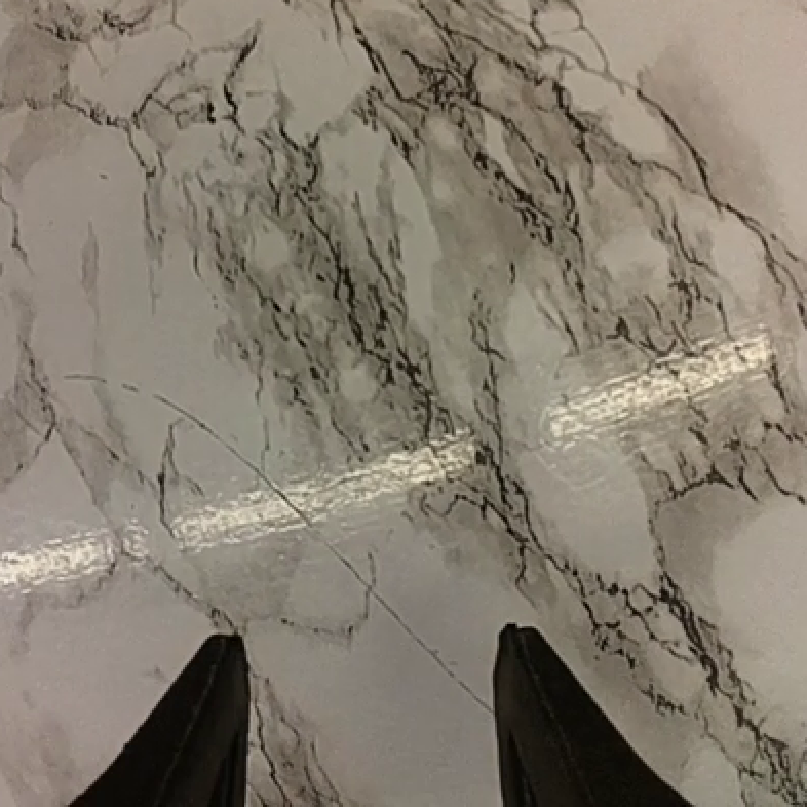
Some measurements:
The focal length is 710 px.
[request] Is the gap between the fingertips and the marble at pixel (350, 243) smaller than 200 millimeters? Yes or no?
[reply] Yes.
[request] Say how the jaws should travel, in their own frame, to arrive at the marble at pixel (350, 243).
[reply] 5 millimeters to the left; 25 millimeters up; 104 millimeters forward.
